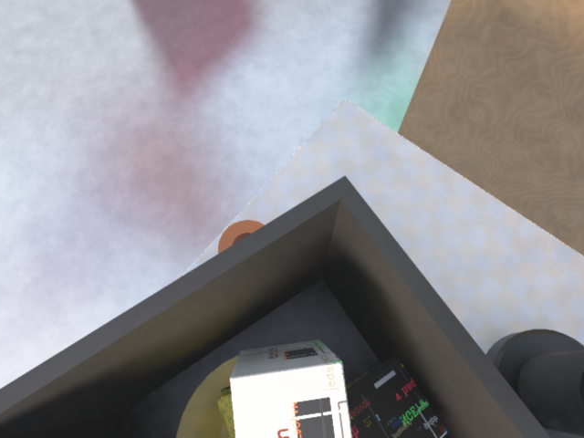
Question: What depth would a depth sensor at the camera report for pixel 175,286? Round it.
Answer: 24 cm

Question: how far apart pixel 299,221 and pixel 95,374
Round it.
Answer: 15 cm

Question: Camera distance of pixel 95,374? Round it.
Answer: 26 cm

Question: Depth to pixel 172,400, please. Round it.
Answer: 42 cm

Question: If I'm looking through this camera, how far away is pixel 48,376? Round it.
Answer: 22 cm

Question: checking depth order, pixel 299,221 or pixel 242,290 nearer the camera?
Answer: pixel 299,221

